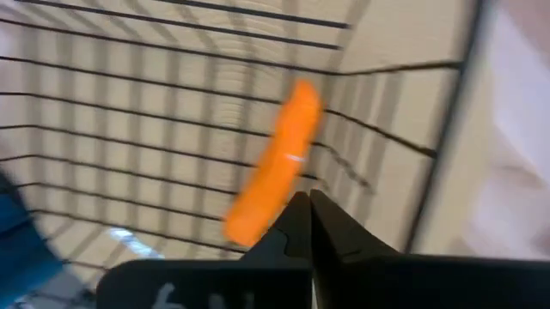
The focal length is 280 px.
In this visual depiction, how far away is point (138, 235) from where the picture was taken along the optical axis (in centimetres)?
24.2

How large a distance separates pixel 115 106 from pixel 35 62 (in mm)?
70

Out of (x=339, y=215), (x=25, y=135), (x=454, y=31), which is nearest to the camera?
(x=339, y=215)

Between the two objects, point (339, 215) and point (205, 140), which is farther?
point (205, 140)

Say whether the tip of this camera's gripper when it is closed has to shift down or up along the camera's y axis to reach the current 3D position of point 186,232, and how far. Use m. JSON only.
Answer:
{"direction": "down", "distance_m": 0.047}

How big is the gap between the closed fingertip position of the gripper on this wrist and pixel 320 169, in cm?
10.5

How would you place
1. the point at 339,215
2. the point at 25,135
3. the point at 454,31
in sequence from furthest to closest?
the point at 25,135 → the point at 454,31 → the point at 339,215

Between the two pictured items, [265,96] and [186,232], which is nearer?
[265,96]

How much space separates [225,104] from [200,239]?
117 millimetres

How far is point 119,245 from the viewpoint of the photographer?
0.246 meters

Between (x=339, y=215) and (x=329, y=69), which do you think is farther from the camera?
(x=329, y=69)

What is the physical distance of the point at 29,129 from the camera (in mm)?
227

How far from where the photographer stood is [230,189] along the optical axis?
8.77 inches

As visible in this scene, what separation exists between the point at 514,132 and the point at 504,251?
95 mm

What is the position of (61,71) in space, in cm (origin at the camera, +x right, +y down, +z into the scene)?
(-16.9, -6.5, 21.2)

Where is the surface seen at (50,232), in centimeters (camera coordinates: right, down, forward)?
(-20.8, 7.0, 24.9)

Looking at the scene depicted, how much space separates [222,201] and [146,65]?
0.119 meters

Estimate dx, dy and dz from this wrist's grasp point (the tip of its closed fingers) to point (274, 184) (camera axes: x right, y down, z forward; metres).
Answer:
(-0.013, 0.001, 0.078)

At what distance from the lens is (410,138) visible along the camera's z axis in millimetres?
200

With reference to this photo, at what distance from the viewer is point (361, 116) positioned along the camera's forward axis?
0.199m

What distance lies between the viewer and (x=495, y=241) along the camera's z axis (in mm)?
215

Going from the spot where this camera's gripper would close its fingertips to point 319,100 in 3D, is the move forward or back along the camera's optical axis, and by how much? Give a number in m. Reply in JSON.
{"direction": "forward", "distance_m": 0.089}

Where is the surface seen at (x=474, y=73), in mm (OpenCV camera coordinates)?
(133, -56, 186)

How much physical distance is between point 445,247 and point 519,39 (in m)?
0.156

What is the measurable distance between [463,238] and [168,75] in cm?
25.9

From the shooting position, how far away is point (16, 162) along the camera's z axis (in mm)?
236

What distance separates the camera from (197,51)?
0.199m
